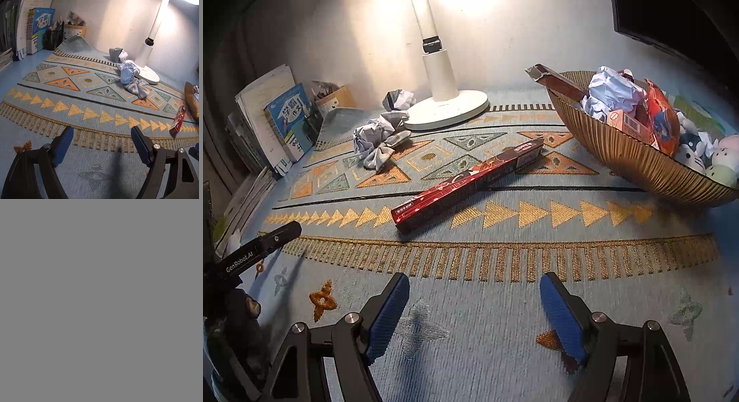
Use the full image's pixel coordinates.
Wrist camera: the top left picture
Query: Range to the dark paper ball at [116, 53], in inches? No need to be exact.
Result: Maybe 13 in.
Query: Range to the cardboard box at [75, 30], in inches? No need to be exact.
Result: Maybe 11 in.
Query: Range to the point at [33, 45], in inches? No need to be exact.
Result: Maybe 11 in.
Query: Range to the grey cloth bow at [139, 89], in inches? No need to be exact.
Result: Maybe 9 in.
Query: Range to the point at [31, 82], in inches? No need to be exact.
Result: Maybe 7 in.
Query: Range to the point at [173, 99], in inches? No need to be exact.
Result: Maybe 11 in.
